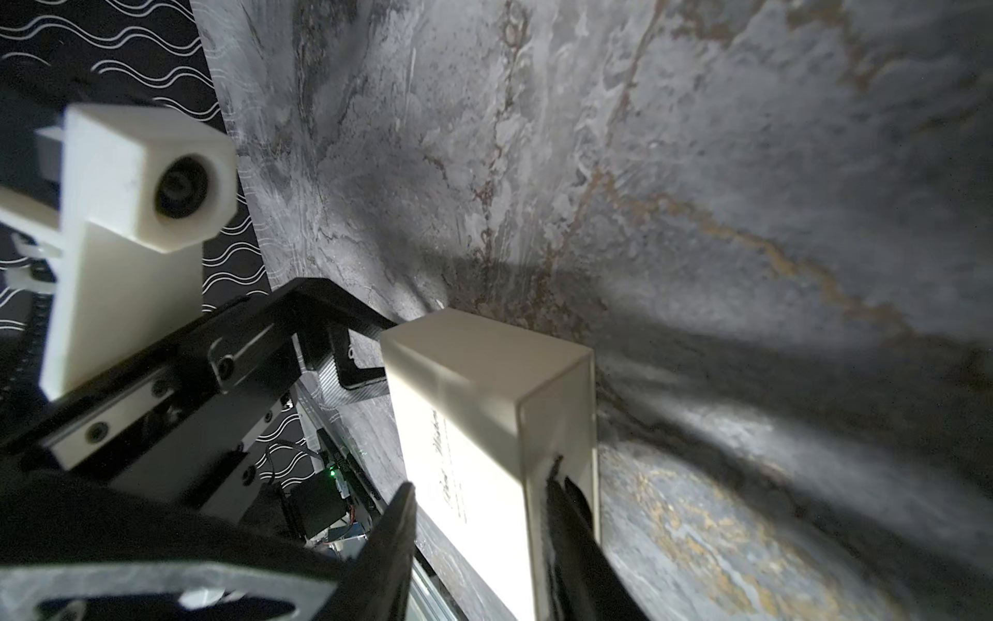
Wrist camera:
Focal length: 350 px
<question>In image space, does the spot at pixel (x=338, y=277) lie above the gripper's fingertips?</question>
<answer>yes</answer>
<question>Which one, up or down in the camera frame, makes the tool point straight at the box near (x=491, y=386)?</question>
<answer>up</answer>
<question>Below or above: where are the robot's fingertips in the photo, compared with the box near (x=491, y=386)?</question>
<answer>below</answer>
